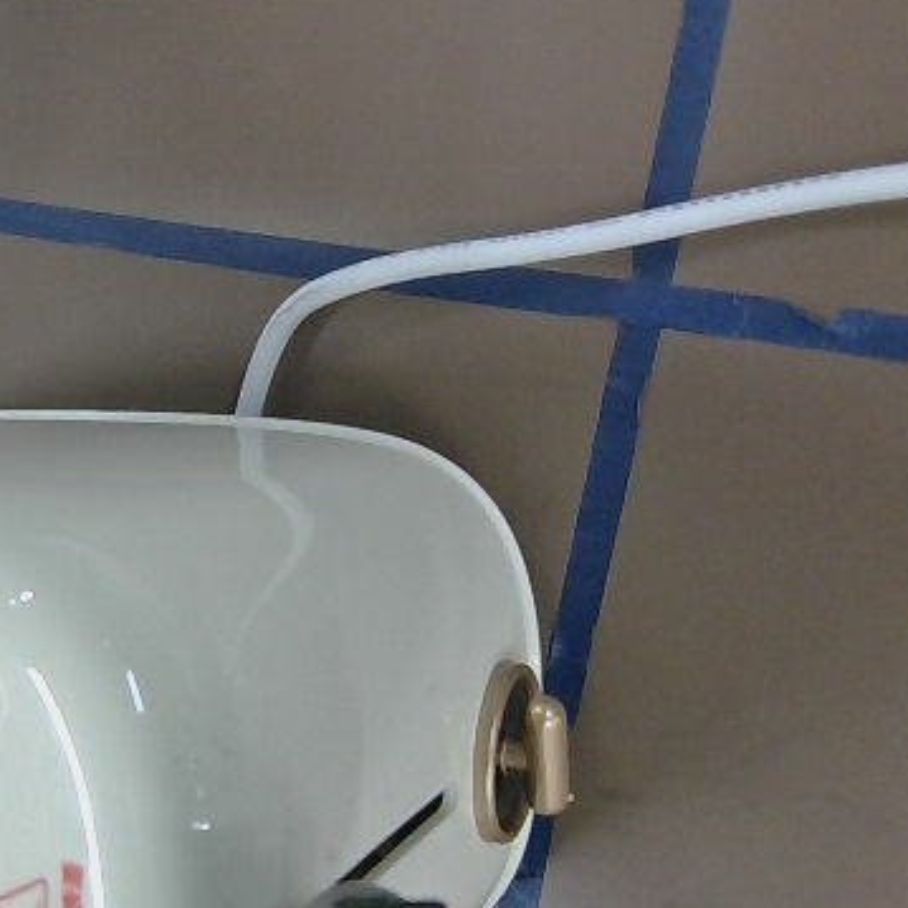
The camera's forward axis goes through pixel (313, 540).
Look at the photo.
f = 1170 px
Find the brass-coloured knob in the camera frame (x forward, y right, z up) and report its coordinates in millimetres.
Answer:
(250, 44, -45)
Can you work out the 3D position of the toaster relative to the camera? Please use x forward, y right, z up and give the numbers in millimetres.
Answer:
(164, -17, -18)
